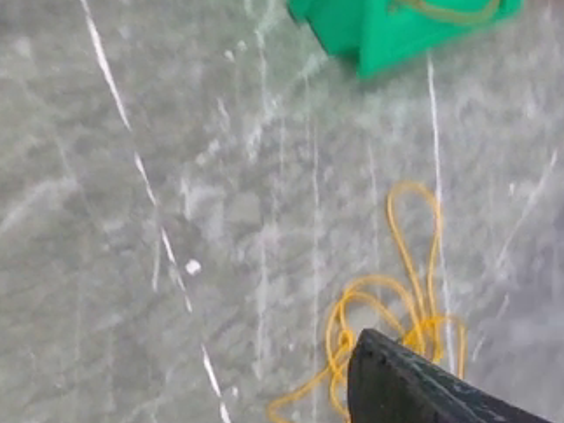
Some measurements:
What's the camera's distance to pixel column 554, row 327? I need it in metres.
0.436
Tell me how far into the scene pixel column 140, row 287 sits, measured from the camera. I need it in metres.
0.343
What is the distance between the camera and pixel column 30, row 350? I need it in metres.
0.312
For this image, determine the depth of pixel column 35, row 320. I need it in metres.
0.318
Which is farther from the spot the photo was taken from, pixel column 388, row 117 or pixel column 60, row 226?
pixel column 388, row 117
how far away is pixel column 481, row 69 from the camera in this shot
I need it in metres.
0.483
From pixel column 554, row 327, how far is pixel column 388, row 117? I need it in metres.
0.146
